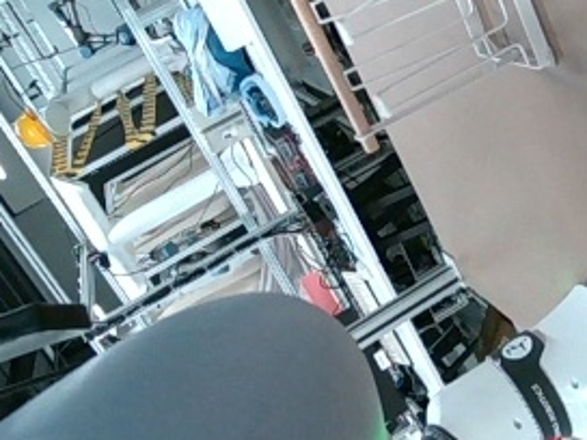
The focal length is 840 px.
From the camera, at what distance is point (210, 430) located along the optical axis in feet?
0.401

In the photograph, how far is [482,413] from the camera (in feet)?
3.053

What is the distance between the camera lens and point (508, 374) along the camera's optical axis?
0.939m

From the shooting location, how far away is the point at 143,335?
0.161 m

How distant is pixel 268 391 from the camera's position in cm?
13.8

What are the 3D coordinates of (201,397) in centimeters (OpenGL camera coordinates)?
(-1.3, -2.7, -13.1)

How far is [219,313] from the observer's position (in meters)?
0.166

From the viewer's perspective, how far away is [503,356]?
0.951 metres

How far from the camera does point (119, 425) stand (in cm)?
12.0

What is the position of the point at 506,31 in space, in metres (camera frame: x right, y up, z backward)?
(0.205, 0.183, -0.786)

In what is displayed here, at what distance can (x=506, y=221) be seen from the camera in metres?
1.155
